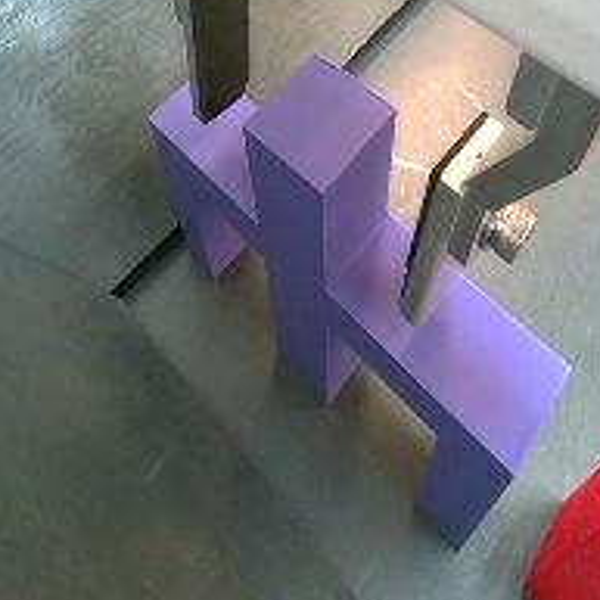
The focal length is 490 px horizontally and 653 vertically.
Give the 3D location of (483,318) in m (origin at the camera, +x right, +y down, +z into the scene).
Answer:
(0.053, 0.004, 0.142)

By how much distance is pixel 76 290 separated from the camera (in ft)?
0.67

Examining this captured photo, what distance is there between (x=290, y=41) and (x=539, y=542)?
213mm

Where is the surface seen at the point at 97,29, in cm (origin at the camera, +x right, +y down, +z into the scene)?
(-9.4, -9.5, 21.9)

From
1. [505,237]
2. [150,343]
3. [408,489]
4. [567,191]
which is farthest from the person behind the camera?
[567,191]

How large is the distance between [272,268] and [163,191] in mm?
90

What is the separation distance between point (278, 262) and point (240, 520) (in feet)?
0.22

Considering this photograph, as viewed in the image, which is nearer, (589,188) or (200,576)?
(200,576)

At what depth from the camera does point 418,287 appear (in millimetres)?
132

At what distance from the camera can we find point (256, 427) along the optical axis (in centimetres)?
20.3

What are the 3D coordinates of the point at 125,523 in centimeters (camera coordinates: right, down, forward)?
(-4.9, 4.7, 13.6)

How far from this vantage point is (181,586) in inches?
5.21

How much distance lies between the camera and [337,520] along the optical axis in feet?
0.61

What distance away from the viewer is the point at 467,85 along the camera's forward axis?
282 millimetres

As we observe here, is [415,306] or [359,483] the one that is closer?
[415,306]

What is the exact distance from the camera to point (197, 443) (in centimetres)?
17.9

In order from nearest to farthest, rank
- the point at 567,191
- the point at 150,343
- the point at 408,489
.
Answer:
the point at 408,489 → the point at 150,343 → the point at 567,191

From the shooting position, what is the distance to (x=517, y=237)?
11.6 cm

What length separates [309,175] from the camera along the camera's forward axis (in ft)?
0.41

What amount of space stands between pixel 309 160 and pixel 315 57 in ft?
0.10

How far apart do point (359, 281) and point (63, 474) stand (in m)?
0.10

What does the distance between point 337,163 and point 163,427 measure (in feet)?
0.32

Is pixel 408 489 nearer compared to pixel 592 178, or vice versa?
pixel 408 489
